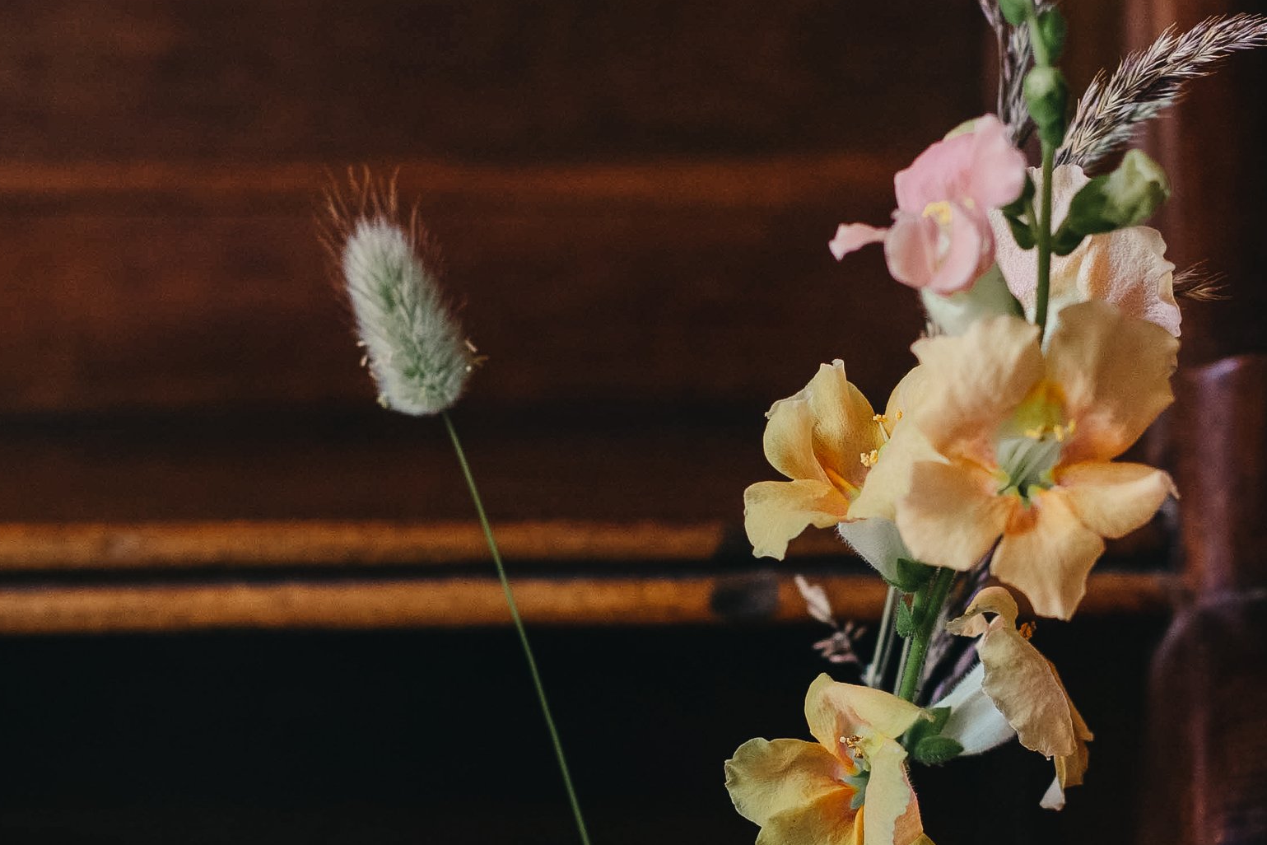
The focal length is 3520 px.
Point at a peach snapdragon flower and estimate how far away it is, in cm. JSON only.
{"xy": [1027, 448], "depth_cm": 71.3}
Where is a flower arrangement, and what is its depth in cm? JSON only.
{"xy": [919, 515], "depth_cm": 71.2}
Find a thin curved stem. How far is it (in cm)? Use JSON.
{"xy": [548, 716], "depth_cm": 79.7}
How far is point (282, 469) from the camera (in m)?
1.020
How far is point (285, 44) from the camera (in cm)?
104.0
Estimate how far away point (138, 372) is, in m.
1.027
